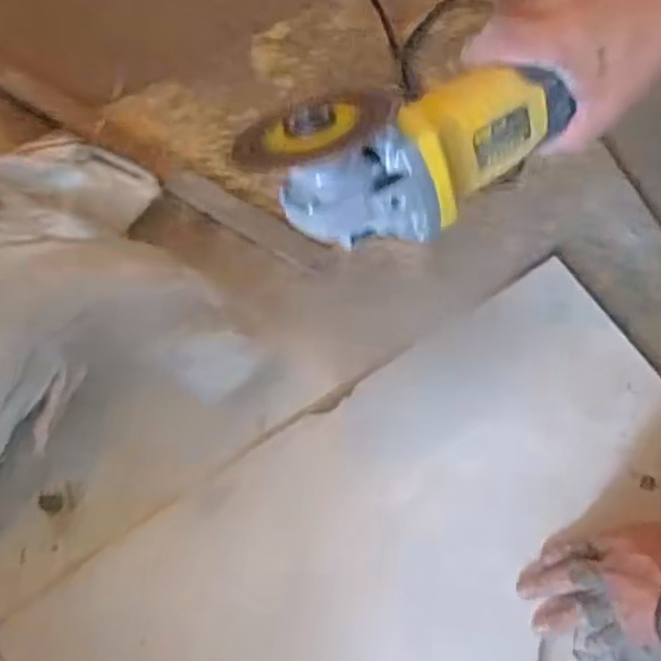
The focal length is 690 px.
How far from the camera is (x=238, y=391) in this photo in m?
0.651

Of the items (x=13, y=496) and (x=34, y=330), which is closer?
(x=34, y=330)

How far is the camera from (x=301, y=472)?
65.6 centimetres

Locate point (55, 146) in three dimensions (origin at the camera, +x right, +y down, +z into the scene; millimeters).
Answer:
(-238, -169, 651)

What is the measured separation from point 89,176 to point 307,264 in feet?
0.687

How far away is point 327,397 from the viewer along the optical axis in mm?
652

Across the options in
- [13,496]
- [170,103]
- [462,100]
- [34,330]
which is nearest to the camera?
[462,100]

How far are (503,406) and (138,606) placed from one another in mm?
370

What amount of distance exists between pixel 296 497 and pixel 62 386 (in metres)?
0.223

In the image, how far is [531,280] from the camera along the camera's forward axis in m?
0.634

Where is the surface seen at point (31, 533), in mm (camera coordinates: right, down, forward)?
(-256, 175, 668)

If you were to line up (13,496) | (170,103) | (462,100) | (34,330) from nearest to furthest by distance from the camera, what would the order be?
1. (462,100)
2. (34,330)
3. (13,496)
4. (170,103)

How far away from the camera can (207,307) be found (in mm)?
642

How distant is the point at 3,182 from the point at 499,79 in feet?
1.440

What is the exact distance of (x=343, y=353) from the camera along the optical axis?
0.655 metres

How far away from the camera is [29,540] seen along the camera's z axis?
667 millimetres

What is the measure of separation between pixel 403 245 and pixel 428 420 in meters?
0.167

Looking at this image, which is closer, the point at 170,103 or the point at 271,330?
the point at 271,330

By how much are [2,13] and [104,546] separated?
60.9 centimetres

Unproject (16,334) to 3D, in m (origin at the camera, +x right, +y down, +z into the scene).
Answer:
(-0.246, -0.002, 0.601)

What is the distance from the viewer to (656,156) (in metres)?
0.655

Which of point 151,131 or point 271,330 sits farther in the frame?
point 151,131

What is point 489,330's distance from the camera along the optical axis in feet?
2.114
